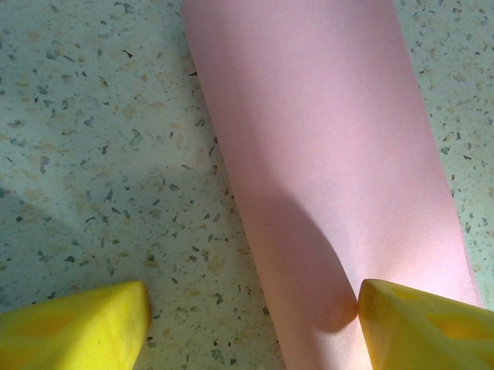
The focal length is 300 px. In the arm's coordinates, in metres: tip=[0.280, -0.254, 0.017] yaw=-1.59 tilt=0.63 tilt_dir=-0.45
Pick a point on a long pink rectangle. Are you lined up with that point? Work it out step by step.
Long pink rectangle: at (324, 139)
Going straight down, the gripper lands at: (244, 288)
Gap right in the image ≈ 0.026 m
Gap up in the image ≈ 0.052 m
Image right, in the arm's axes = (cos(yaw), sin(yaw)) = (cos(-1.59), sin(-1.59)) = (-0.019, -1.000)
Image up, in the arm's axes = (-sin(yaw), cos(yaw)) = (1.000, -0.019)
Move = gap right * image right + gap up * image up = 0.026 * (-0.019, -1.000) + 0.052 * (1.000, -0.019) = (0.052, -0.027) m
New position = tip + move = (0.280, -0.254) + (0.052, -0.027) = (0.332, -0.281) m
Length of the move = sqrt(0.052^2 + (-0.027)^2) = 0.059 m
Lined up (within 0.02 m)? 0.059 >= 0.02, so no
